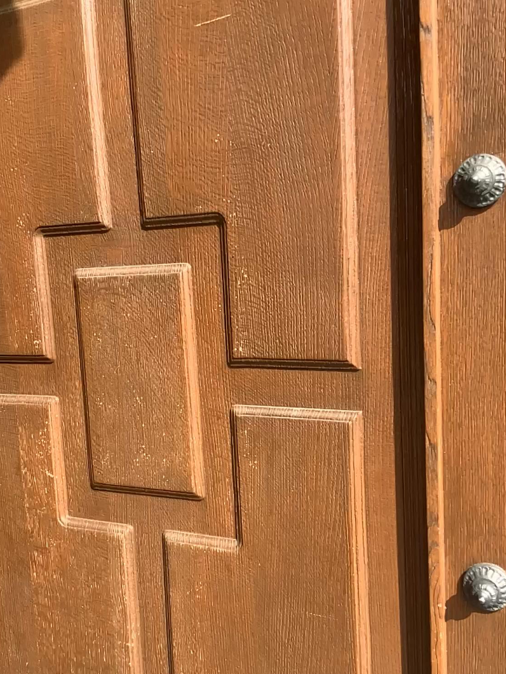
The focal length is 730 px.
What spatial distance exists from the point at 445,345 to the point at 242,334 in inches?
11.7

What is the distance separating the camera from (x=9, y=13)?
121 cm

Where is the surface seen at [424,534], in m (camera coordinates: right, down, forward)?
(0.23, 0.27, 0.99)

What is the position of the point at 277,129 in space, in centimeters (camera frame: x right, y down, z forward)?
(3, -29, 102)

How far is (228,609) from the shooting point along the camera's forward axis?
3.76 ft

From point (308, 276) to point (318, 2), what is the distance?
0.36 metres

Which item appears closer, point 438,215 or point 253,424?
point 438,215

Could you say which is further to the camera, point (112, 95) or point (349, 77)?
point (112, 95)

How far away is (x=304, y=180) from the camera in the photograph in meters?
1.01

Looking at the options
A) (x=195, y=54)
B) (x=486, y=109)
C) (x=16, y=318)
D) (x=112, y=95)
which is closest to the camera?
(x=486, y=109)

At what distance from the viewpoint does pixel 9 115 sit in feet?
4.04

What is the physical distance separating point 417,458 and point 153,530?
47cm

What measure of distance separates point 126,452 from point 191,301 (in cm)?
28

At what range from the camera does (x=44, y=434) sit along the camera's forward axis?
1278 mm

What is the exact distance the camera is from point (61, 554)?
4.23 feet

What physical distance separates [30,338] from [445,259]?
72 cm

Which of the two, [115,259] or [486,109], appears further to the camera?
[115,259]

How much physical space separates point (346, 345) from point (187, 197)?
0.32m

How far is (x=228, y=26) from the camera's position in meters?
1.03

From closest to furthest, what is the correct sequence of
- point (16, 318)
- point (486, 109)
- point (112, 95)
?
point (486, 109) → point (112, 95) → point (16, 318)

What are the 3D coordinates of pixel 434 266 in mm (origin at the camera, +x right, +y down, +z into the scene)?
(234, -90, 946)

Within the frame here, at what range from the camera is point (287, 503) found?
42.4 inches

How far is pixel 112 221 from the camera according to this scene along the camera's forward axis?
116cm
